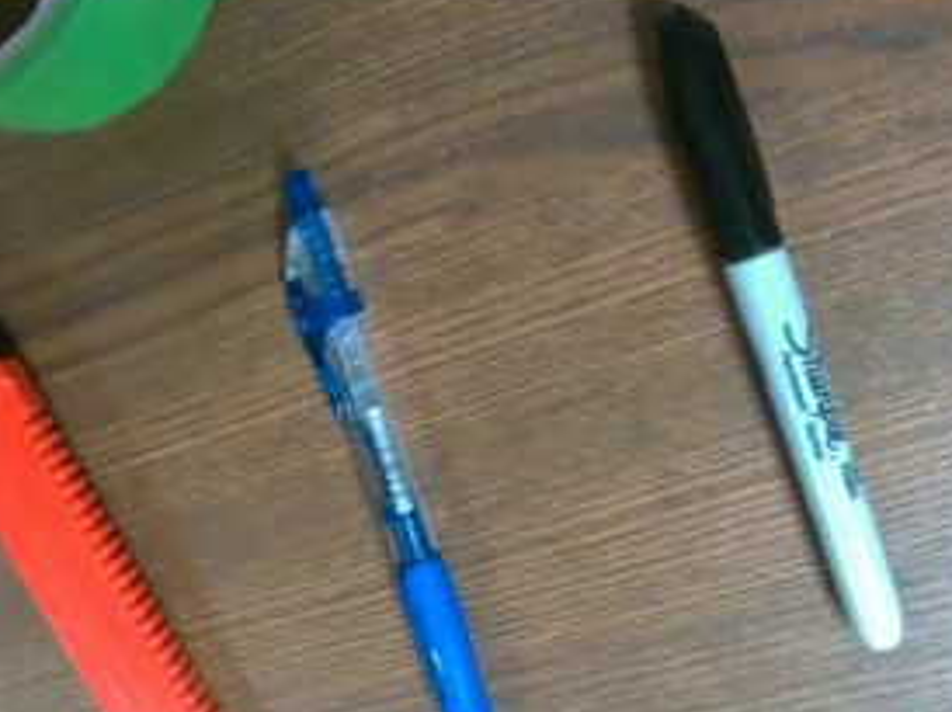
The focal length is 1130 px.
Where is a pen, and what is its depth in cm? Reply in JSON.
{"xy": [693, 57], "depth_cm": 21.9}
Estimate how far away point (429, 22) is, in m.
0.236
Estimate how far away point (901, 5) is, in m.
0.218
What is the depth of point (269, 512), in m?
0.263
